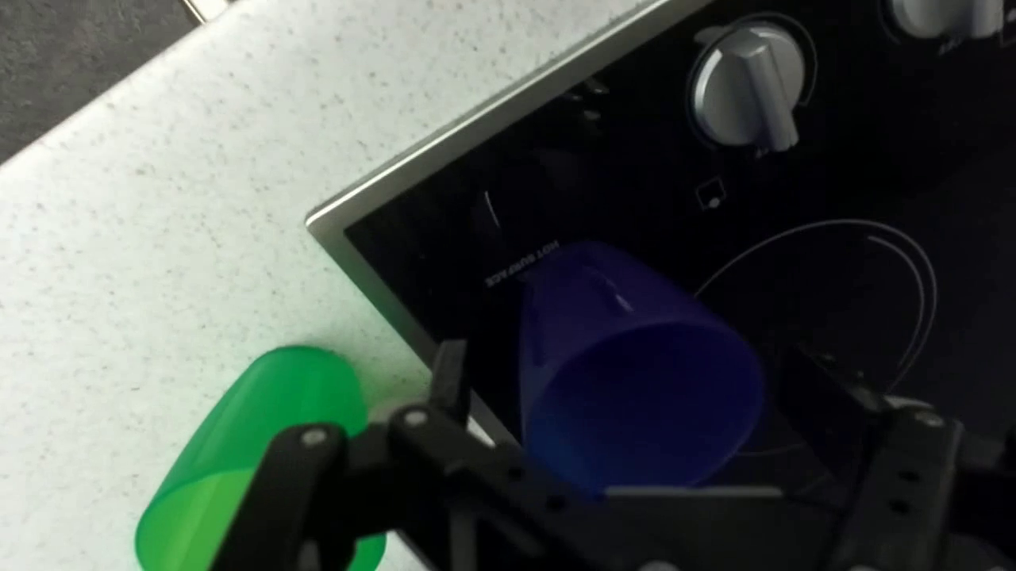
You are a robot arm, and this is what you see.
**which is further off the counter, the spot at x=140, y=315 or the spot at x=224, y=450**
spot at x=224, y=450

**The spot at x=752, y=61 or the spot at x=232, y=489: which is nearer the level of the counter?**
spot at x=752, y=61

